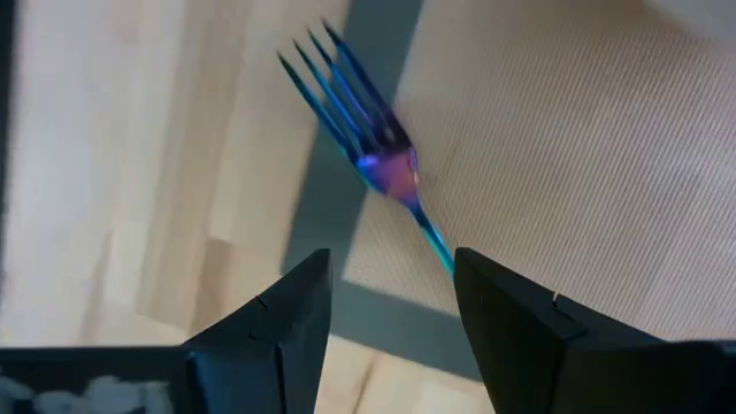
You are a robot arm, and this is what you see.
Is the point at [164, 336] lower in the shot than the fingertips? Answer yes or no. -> yes
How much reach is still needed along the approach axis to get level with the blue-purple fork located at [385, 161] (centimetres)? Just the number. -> 4.4
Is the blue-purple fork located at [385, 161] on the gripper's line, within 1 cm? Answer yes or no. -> no
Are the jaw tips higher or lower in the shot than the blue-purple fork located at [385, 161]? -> lower
